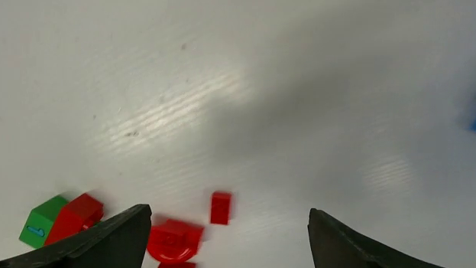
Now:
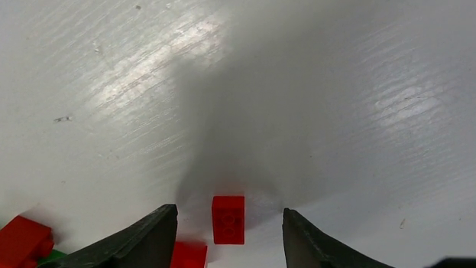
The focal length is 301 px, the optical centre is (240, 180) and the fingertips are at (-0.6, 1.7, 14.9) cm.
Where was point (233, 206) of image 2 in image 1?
[224, 199]
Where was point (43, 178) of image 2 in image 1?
[108, 169]
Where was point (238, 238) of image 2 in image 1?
[225, 221]
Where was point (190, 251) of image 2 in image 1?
[192, 228]
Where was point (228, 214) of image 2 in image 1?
[220, 204]
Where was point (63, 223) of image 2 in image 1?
[112, 201]
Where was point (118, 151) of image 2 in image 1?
[160, 157]
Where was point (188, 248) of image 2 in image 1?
[190, 226]
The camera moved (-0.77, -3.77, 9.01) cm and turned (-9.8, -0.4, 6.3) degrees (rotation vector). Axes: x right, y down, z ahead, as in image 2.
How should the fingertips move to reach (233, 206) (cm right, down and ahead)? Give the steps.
In image 1: (224, 199)
Lens distortion: small
Corrected for the turn = (224, 199) rotated by (9.8, 0.4, -6.3) degrees = (225, 149)
Shift in y = 149 - 206 = -57 px
Pixels from centre = 149 - 180 = -31 px
Depth = (focal length × move down - pixels from centre × move ahead) / shift = (301 × (-3.77) - (-31) × 9.01) / (-57) = (-1134.77 - (-279.31)) / (-57) = -855.46 / (-57) = 15.0 cm
Right of the camera = (x - centre x) × depth / focal length = (233 - 240) × 15.0 / 301 = -0.3 cm
Down from the camera = (y - centre y) × depth / focal length = (206 - 180) × 15.0 / 301 = 1.3 cm
Offset = (right, down, depth) - fingertips = (-0.3, 1.3, 15.0) - (-0.6, 1.7, 14.9) = (0.3, -0.4, 0.1) cm
Would closing now pinch that exact spot? yes
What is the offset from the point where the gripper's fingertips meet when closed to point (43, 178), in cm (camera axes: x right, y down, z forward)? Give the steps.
In image 1: (108, 169)
Lens distortion: small
Corrected for the turn = (108, 169) rotated by (9.8, 0.4, -6.3) degrees = (105, 132)
Shift in x = 105 - 43 = 62 px
Pixels from centre = 105 - 240 = -135 px
Depth = (focal length × move right - pixels from centre × move ahead) / shift = (301 × (-0.77) - (-135) × 9.01) / 62 = (-231.77 - (-1216.35)) / 62 = 984.58 / 62 = 15.9 cm
Right of the camera = (x - centre x) × depth / focal length = (43 - 240) × 15.9 / 301 = -10.4 cm
Down from the camera = (y - centre y) × depth / focal length = (178 - 180) × 15.9 / 301 = -0.1 cm
Offset = (right, down, depth) - fingertips = (-10.4, -0.1, 15.9) - (-0.6, 1.7, 14.9) = (-9.8, -1.8, 1.0) cm
Would closing now pinch that exact spot? no
